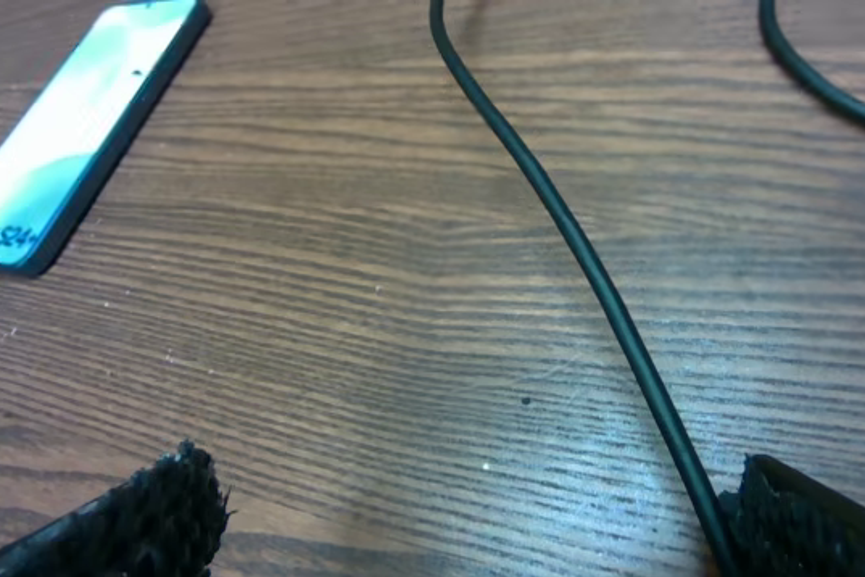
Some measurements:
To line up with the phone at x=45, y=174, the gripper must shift left.
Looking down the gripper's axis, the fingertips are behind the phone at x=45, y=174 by 15.2 centimeters.
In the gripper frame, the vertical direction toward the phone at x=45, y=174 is up.
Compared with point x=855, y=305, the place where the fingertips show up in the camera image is lower.
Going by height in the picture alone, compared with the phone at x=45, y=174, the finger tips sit lower.
